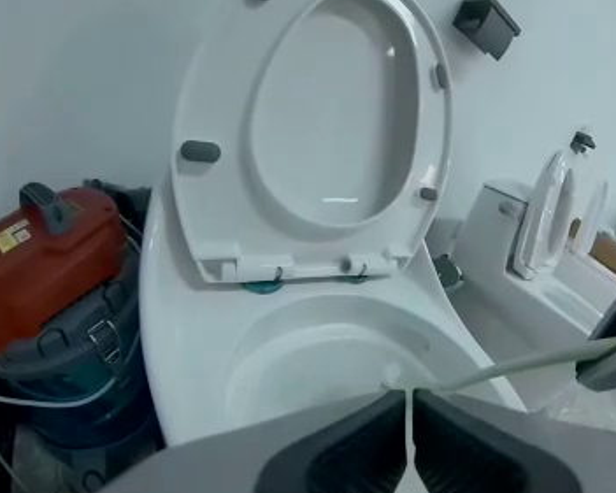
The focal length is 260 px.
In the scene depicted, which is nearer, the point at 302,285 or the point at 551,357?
the point at 551,357

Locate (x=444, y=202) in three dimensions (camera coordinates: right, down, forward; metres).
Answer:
(0.514, -0.180, 0.919)

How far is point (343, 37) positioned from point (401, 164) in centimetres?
19.2

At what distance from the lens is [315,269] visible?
0.378 meters

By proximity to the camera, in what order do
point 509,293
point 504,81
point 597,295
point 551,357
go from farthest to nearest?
1. point 597,295
2. point 504,81
3. point 509,293
4. point 551,357

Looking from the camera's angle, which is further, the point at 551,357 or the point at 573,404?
the point at 573,404

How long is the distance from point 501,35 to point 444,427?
0.939 metres

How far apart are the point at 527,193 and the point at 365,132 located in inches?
24.18

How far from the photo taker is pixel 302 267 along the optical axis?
0.371 metres

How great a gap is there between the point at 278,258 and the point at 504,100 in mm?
1013

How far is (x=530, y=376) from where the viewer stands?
59.7cm

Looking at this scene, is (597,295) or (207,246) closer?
(207,246)

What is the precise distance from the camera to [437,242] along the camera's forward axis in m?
0.936

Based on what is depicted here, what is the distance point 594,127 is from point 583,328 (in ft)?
4.950

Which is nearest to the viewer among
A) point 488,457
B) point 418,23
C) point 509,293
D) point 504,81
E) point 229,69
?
point 488,457

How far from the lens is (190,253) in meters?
0.299

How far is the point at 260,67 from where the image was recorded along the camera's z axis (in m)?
0.265

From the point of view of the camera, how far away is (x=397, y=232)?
40.8 cm

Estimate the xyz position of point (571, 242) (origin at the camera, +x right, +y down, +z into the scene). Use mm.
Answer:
(1662, -52, 1149)

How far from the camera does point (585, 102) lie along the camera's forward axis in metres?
0.822

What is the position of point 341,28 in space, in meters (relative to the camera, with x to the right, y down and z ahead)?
(0.022, -0.282, 0.297)

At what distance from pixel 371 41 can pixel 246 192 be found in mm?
264

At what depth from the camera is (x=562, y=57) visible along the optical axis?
0.660m
